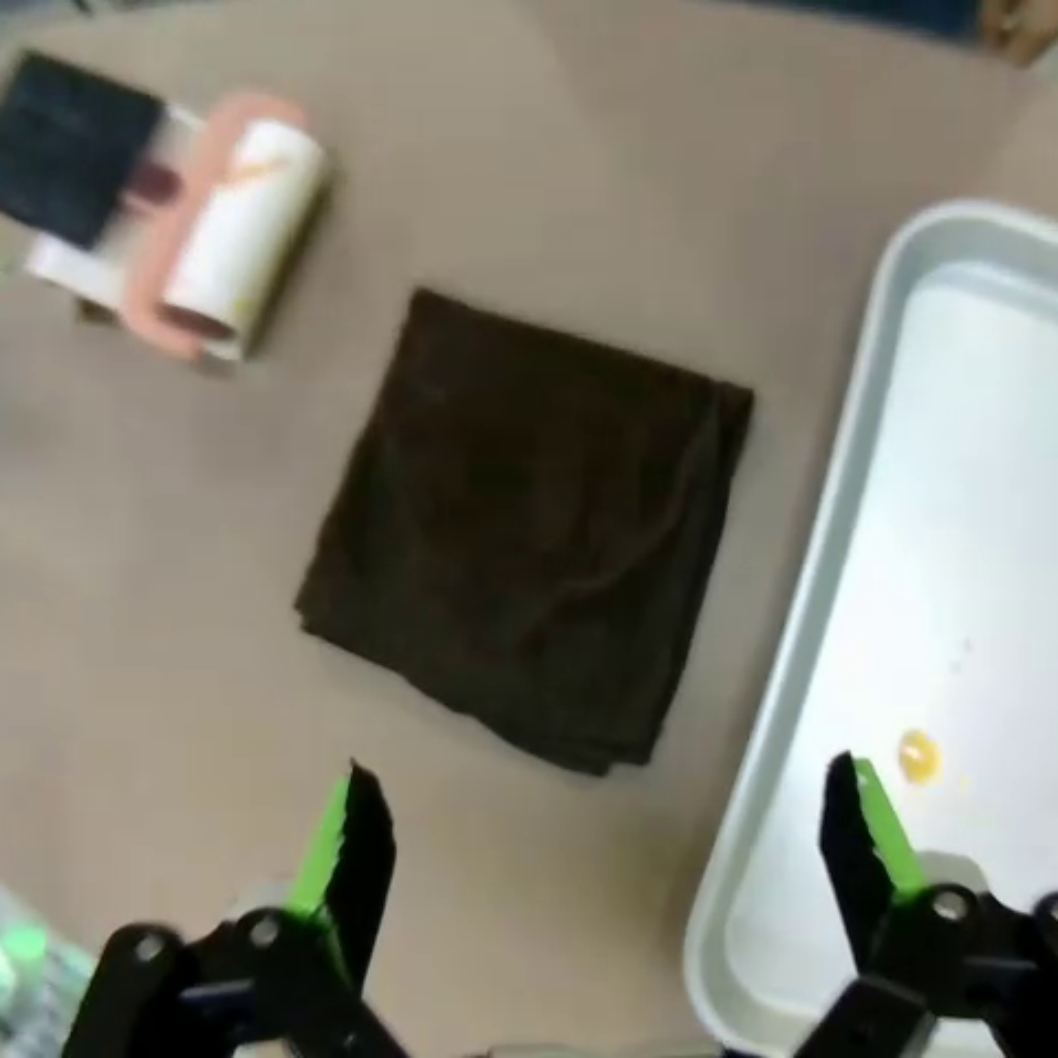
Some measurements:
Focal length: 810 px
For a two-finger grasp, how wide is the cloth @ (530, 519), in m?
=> approximately 0.163 m
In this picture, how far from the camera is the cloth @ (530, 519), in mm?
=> approximately 325 mm
